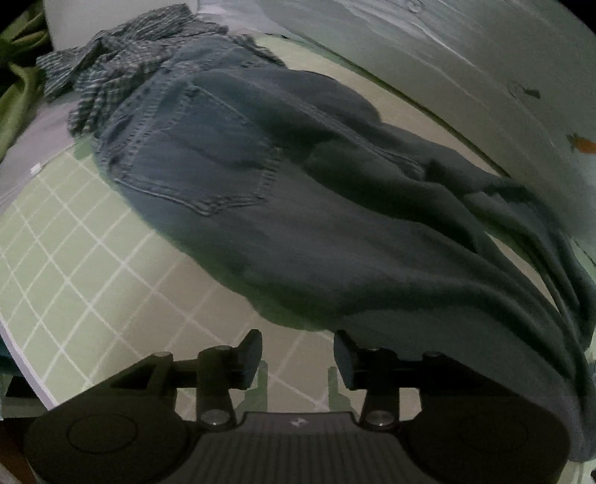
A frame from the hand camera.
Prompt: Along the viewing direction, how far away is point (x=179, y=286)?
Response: 19.2 centimetres

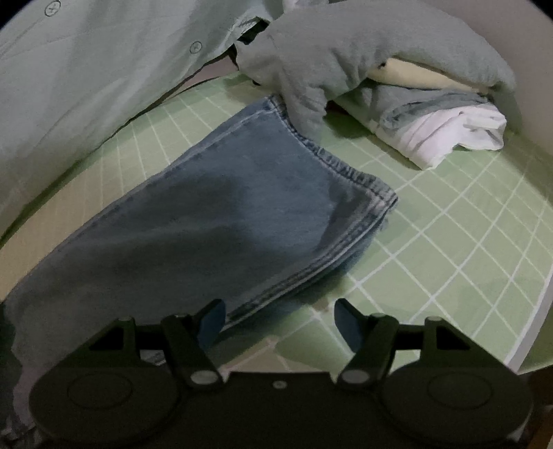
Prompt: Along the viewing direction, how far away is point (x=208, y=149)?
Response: 25.1 centimetres

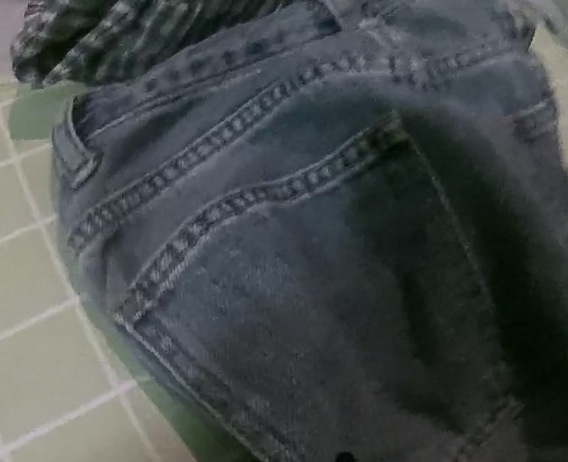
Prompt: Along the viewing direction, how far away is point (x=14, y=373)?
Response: 13.7 centimetres

